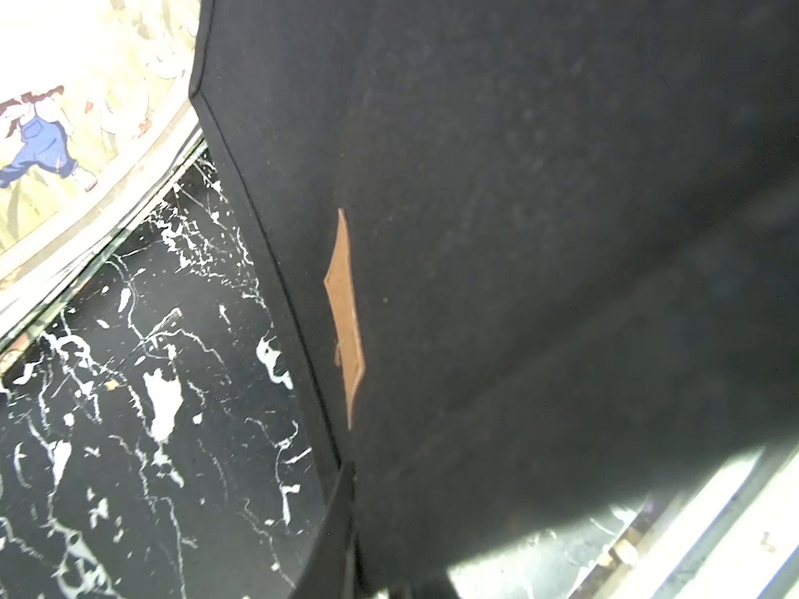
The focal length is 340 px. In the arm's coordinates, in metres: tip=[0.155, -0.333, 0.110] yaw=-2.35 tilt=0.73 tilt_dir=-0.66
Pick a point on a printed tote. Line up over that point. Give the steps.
Printed tote: at (4, 175)
Where the gripper would land: (395, 431)
Offset right in the image ≈ -0.283 m
Offset up in the image ≈ 0.163 m
Image right, in the arm's axes = (cos(yaw), sin(yaw)) = (cos(-2.35), sin(-2.35)) = (-0.703, -0.711)
Image up, in the arm's axes = (-sin(yaw), cos(yaw)) = (0.711, -0.703)
Move = offset right * image right + offset up * image up = -0.283 * (-0.703, -0.711) + 0.163 * (0.711, -0.703) = (0.315, 0.087) m
New position = tip + move = (0.155, -0.333) + (0.315, 0.087) = (0.470, -0.246) m
Distance to move = sqrt(0.315^2 + 0.087^2) = 0.327 m
Lined up to begin with (within 0.02 m)? 0.327 >= 0.02, so no
